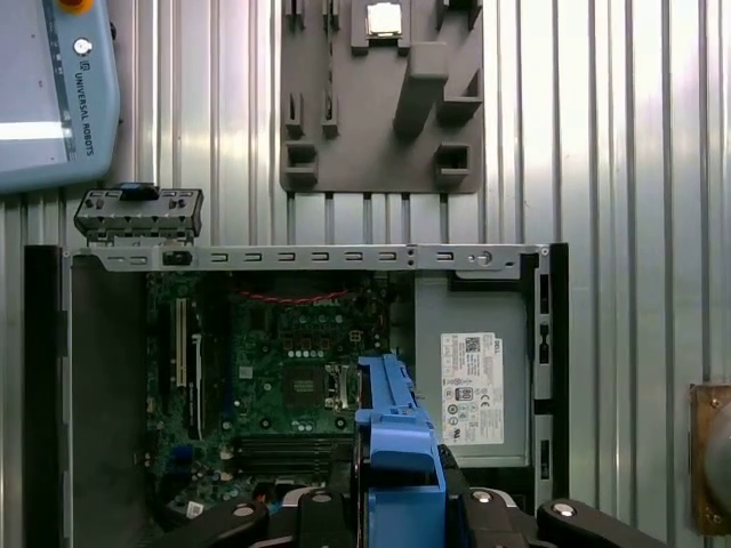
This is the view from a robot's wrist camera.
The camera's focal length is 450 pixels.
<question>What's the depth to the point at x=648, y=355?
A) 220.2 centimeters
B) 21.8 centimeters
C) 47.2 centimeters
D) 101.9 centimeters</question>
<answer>C)</answer>
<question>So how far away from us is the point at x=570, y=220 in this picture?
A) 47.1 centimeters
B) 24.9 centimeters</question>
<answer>A)</answer>
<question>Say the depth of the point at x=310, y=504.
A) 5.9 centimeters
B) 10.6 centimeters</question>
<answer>B)</answer>
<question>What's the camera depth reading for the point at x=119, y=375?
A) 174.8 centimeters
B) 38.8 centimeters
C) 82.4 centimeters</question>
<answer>B)</answer>
